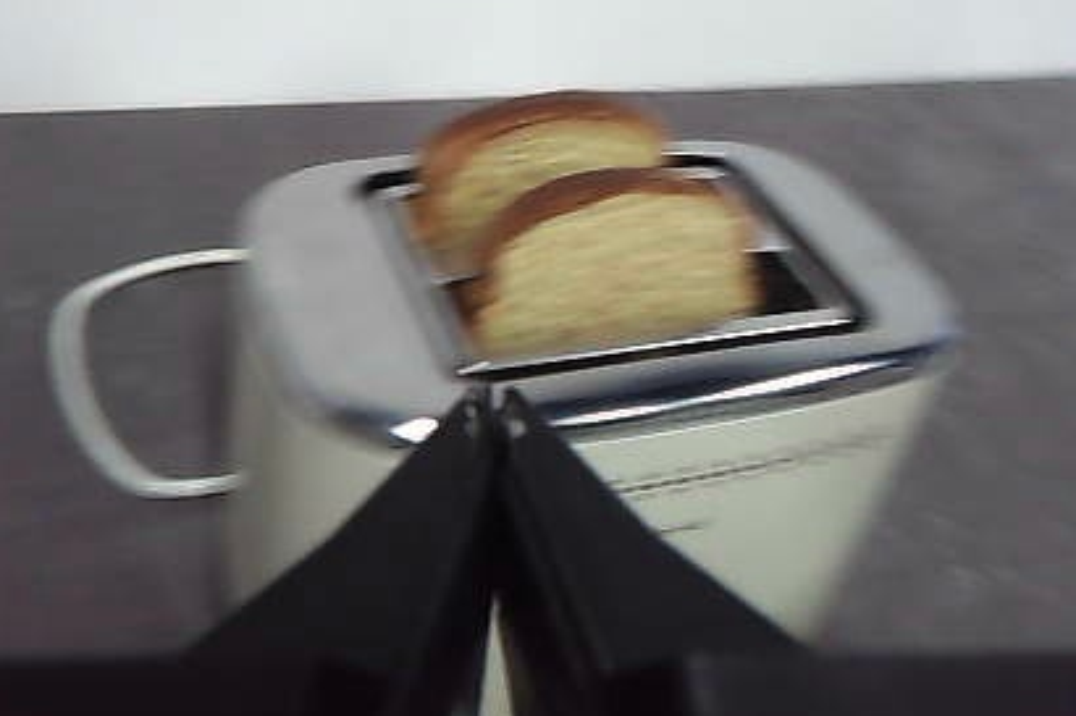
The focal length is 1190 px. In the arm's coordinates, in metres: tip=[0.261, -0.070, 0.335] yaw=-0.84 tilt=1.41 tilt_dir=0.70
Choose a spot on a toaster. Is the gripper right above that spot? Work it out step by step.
Toaster: pixel (754, 434)
Going straight down, the gripper lands: below the image
Offset right in the image ~ 0.111 m
Offset up in the image ~ 0.197 m
Image right, in the arm's axes = (cos(yaw), sin(yaw)) = (cos(-0.84), sin(-0.84)) = (0.667, -0.745)
Image up, in the arm's axes = (-sin(yaw), cos(yaw)) = (0.745, 0.667)
Move = offset right * image right + offset up * image up = 0.111 * (0.667, -0.745) + 0.197 * (0.745, 0.667) = (0.221, 0.049) m
New position = tip + move = (0.261, -0.070) + (0.221, 0.049) = (0.482, -0.021) m
Distance to move = sqrt(0.221**2 + 0.049**2) = 0.226 m
Lined up (within 0.02 m)? 0.226 >= 0.02, so no
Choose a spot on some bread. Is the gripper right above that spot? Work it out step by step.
Bread: pixel (604, 258)
Going straight down, the gripper lands: below the image
Offset right in the image ~ 0.055 m
Offset up in the image ~ 0.223 m
Image right, in the arm's axes = (cos(yaw), sin(yaw)) = (cos(-0.84), sin(-0.84)) = (0.667, -0.745)
Image up, in the arm's axes = (-sin(yaw), cos(yaw)) = (0.745, 0.667)
Move = offset right * image right + offset up * image up = 0.055 * (0.667, -0.745) + 0.223 * (0.745, 0.667) = (0.203, 0.108) m
New position = tip + move = (0.261, -0.070) + (0.203, 0.108) = (0.464, 0.038) m
Distance to move = sqrt(0.203**2 + 0.108**2) = 0.230 m
Lined up (within 0.02 m)? 0.230 >= 0.02, so no
